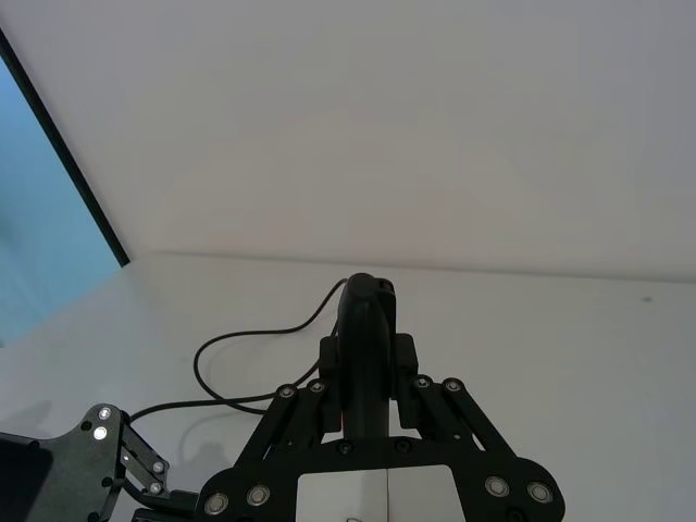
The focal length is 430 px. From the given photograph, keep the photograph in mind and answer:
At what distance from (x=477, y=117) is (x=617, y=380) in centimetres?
27.4

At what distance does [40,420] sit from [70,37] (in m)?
0.489

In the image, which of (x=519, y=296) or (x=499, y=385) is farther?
(x=519, y=296)

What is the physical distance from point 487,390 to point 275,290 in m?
0.307

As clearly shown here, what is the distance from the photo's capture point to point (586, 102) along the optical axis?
39.0cm

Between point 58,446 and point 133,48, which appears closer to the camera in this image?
point 58,446

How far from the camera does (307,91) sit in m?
0.484

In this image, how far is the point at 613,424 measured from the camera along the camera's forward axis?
12.79 inches

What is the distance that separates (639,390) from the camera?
1.129 ft

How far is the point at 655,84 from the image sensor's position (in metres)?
0.363

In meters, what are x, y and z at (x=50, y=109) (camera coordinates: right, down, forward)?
(-0.475, -0.245, 0.682)

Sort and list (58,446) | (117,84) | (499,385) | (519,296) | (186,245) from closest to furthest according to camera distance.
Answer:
(58,446) → (499,385) → (519,296) → (117,84) → (186,245)

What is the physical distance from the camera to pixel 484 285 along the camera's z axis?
0.497 metres

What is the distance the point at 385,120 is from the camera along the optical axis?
0.471m

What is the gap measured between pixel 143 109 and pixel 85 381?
36.8cm

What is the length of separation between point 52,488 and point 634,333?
0.457 m

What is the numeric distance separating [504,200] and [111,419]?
1.387ft

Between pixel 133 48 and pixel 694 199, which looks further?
pixel 133 48

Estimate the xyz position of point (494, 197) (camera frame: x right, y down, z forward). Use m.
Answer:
(0.168, -0.072, 0.483)

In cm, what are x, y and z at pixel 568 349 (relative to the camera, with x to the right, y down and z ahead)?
(20.5, 8.1, 39.2)

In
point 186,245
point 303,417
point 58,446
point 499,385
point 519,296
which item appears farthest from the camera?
point 186,245

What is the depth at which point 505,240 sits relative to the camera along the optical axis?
0.511 metres

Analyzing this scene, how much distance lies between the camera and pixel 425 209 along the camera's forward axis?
1.719 ft
